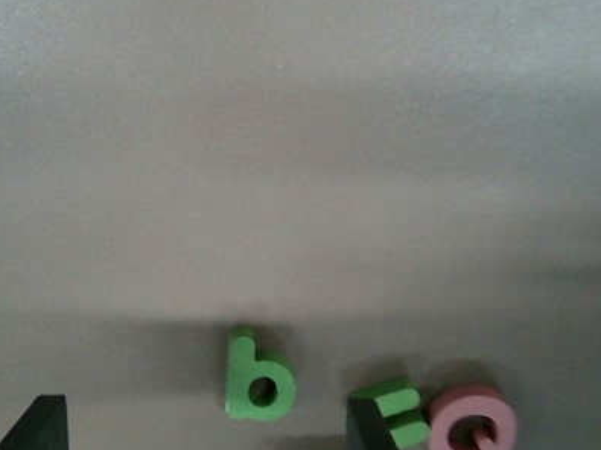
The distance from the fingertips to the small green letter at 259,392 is 5.3cm.
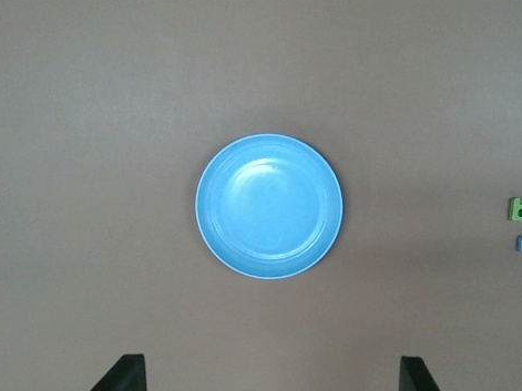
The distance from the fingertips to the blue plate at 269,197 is 44.8cm.
